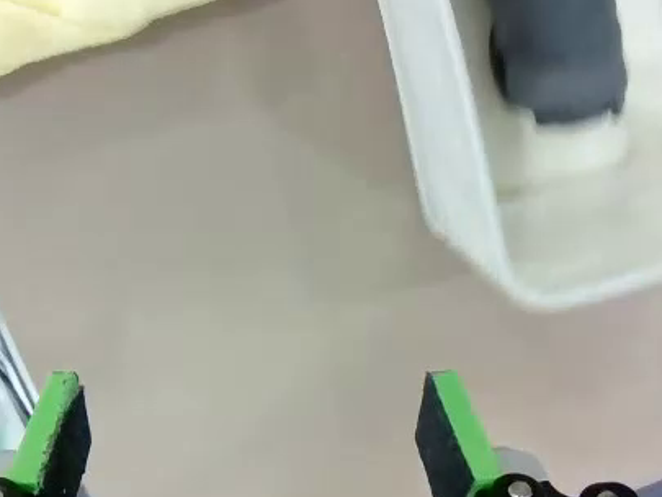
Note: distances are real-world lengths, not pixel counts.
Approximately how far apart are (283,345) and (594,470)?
302 millimetres

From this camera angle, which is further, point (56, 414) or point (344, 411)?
point (344, 411)

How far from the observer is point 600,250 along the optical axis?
0.290 meters

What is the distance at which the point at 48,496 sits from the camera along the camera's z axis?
96 mm

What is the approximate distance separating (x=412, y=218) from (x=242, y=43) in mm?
155

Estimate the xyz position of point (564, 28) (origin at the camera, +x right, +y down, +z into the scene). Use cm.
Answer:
(12.4, -11.3, 27.9)

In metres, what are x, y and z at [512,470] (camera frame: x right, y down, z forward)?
(0.035, 0.042, 0.104)

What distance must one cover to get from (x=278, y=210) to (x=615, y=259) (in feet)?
0.682

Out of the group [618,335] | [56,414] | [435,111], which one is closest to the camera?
[56,414]

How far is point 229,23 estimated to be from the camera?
341 millimetres

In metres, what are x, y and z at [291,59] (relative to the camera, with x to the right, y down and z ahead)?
(-0.022, -0.115, 0.350)

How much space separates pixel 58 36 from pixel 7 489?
0.876ft

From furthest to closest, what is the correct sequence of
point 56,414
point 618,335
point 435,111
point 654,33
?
1. point 618,335
2. point 654,33
3. point 435,111
4. point 56,414

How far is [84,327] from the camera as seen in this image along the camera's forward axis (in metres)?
0.403

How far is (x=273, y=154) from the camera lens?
36.9 cm

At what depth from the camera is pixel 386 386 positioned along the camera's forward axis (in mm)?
426

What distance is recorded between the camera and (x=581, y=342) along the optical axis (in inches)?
16.65

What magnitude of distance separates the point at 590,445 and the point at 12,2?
52.7cm

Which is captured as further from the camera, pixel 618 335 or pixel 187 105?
pixel 618 335

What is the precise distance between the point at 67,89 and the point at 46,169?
5.7cm

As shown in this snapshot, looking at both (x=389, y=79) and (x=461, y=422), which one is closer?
(x=461, y=422)

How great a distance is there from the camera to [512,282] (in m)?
0.265

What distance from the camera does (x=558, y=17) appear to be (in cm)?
27.7
